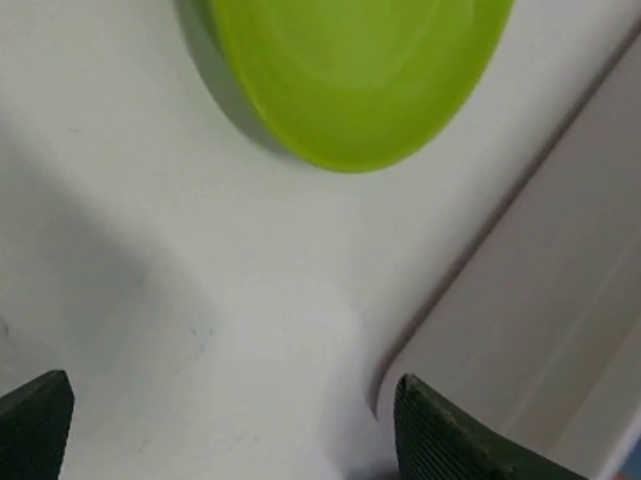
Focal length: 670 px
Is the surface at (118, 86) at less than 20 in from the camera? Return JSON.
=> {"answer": true}
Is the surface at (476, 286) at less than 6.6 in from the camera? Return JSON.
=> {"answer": false}
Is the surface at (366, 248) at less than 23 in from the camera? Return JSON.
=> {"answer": true}
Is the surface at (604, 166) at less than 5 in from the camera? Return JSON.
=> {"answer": false}
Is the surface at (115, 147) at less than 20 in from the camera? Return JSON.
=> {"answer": true}
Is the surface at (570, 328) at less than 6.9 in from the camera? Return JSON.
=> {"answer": false}
